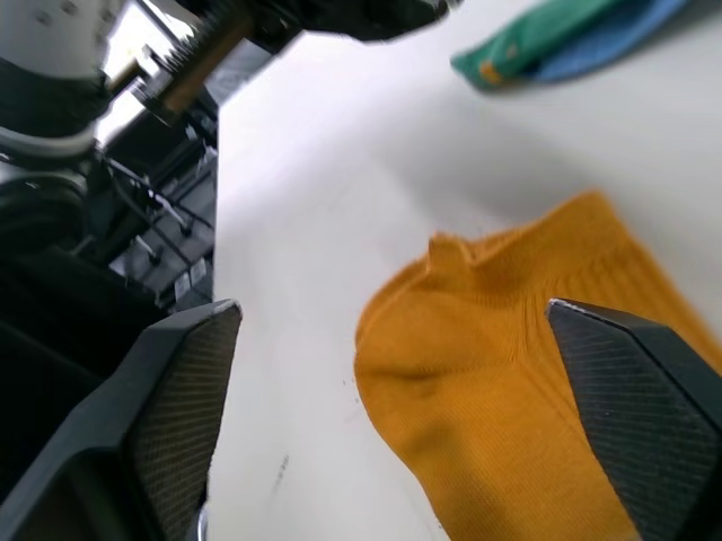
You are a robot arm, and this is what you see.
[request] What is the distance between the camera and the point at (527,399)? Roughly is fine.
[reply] roughly 14 centimetres
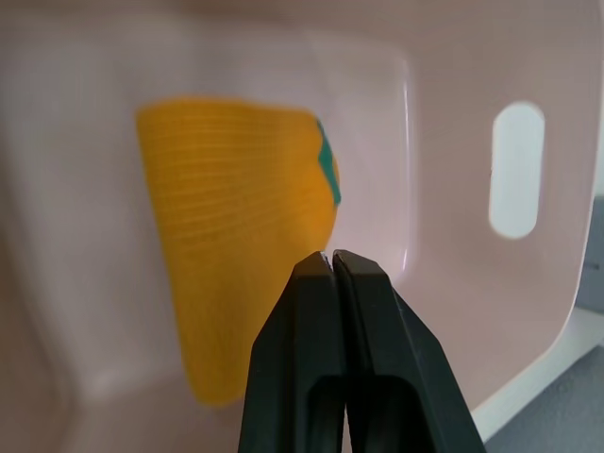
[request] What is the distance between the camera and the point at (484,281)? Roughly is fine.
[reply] roughly 20 centimetres
